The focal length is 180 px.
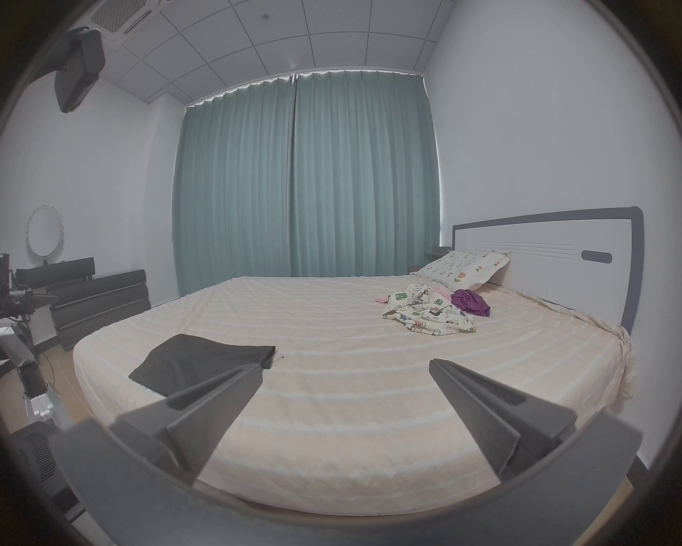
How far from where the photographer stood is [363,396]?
12.14 inches

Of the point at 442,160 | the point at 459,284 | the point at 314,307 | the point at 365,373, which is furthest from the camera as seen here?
the point at 442,160

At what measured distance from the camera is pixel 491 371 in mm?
318

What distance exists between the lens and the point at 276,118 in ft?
5.476

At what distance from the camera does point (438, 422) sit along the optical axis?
8.97 inches

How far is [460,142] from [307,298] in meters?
1.799

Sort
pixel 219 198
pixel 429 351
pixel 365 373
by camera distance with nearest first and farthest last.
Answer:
pixel 365 373 → pixel 429 351 → pixel 219 198

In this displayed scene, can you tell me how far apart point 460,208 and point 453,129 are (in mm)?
780

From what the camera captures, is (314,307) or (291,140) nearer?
(314,307)

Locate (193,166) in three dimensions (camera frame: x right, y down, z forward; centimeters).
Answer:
(-190.5, -138.1, 176.5)

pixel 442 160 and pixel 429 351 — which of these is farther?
pixel 442 160

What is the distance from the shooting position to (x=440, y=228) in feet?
5.848

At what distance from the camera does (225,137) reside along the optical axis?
1.706 meters

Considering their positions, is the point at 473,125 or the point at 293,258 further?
the point at 293,258

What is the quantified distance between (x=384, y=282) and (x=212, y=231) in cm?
202.5

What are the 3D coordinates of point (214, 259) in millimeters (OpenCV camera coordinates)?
(-1533, -164, 1970)

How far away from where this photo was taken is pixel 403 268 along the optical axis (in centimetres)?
193.6

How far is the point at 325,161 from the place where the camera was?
1.759 meters

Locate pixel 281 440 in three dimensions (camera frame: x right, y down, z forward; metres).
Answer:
(-0.089, 0.250, 0.210)

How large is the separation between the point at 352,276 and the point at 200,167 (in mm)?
2345

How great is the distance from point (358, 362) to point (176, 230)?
278.8 centimetres

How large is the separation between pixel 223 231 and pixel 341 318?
194.6 centimetres

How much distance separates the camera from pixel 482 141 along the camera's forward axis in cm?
95.8
